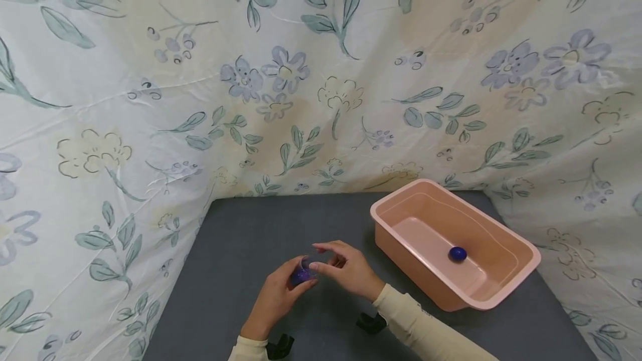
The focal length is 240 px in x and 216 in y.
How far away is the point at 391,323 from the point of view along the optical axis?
1.338ft

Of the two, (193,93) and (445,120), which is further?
(445,120)

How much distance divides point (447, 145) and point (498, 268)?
1.261 feet

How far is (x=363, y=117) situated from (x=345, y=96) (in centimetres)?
9.7

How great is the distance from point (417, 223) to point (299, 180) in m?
0.416

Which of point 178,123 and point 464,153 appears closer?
point 178,123

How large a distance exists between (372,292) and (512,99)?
23.39 inches

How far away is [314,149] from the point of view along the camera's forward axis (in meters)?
0.683

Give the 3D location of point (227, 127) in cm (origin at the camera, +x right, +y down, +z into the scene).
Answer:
(-24.7, -16.1, 63.6)

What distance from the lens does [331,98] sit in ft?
1.806

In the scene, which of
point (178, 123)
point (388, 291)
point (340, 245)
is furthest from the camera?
point (178, 123)

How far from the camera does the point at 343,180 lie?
2.658 ft

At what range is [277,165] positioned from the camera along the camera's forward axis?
0.742m

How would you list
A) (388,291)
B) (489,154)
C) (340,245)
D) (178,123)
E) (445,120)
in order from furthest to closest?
(489,154), (445,120), (178,123), (340,245), (388,291)

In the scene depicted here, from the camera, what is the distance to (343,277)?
43.4 centimetres

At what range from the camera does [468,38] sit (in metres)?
0.465

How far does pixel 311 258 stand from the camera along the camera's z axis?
1.676 ft

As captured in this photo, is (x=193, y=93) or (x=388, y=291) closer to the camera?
(x=388, y=291)

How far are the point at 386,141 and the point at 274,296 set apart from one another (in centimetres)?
51.2

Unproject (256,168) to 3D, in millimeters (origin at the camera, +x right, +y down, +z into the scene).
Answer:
(-204, -43, 768)

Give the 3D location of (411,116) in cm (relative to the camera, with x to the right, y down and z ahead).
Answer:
(23.8, -18.3, 60.8)

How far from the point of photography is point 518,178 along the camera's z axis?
0.677 m

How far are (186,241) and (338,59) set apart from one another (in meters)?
0.711
